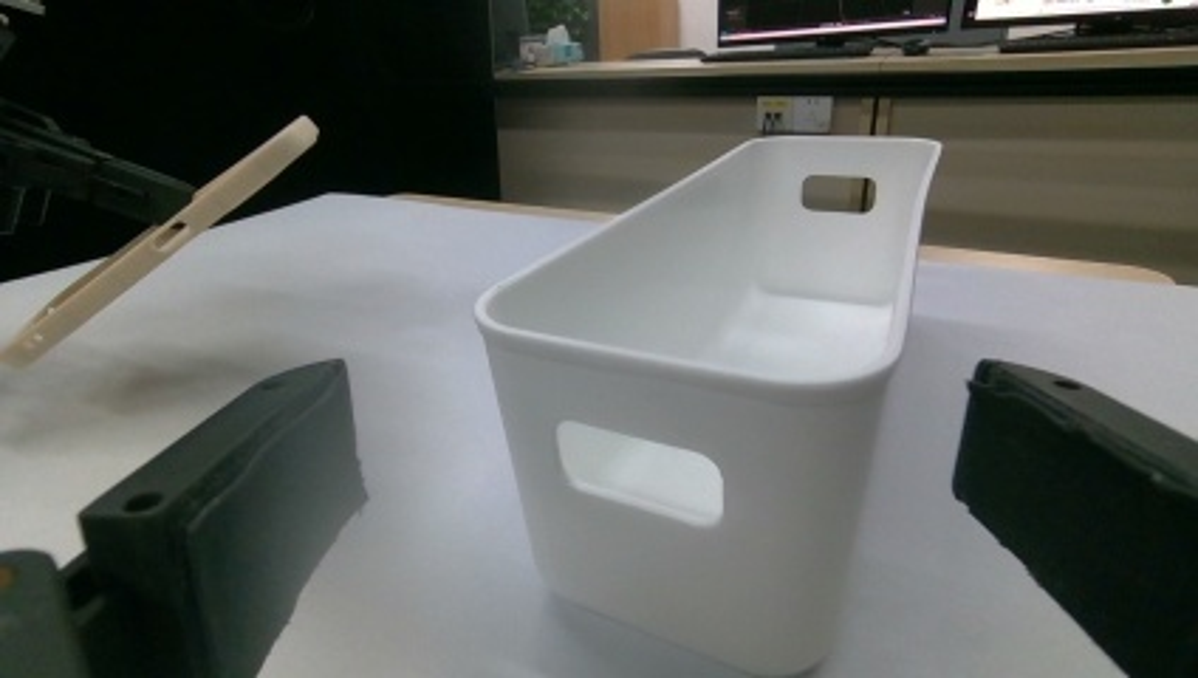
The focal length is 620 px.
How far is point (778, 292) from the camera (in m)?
0.38
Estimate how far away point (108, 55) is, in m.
1.19
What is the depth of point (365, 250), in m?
0.53
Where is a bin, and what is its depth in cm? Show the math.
Location: (707, 425)
Endpoints: (475, 319), (879, 415)
Size in the image = sqrt((879 - 475)^2 + (415 - 319)^2) = 415 px
True size: about 8.9 cm
Distance = focal length * true size / size in the image = 620 * 8.9 / 415 = 13.3 cm
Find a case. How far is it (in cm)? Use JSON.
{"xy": [170, 235], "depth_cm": 28.4}
